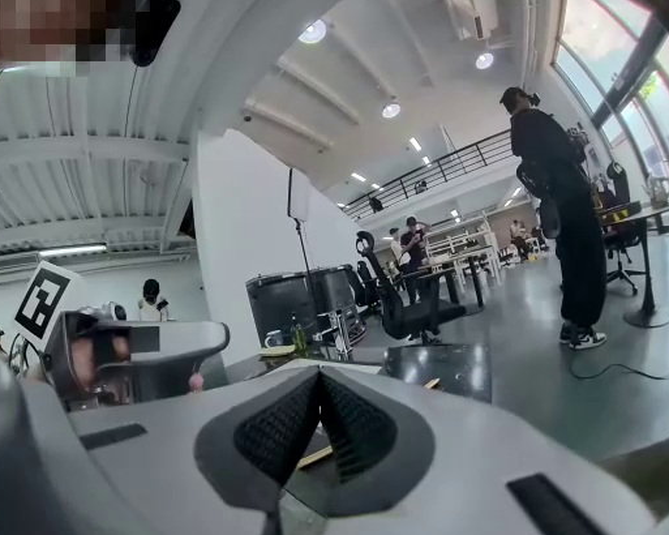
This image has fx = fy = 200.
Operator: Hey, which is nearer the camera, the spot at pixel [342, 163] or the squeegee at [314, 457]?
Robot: squeegee at [314, 457]
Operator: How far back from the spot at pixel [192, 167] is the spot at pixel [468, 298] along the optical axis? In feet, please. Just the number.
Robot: 5.5
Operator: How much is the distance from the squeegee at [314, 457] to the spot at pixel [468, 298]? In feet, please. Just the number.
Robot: 12.1
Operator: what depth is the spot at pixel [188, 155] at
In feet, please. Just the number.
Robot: 5.2
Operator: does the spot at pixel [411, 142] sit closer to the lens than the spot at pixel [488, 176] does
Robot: no
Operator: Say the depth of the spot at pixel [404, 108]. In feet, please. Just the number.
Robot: 17.4
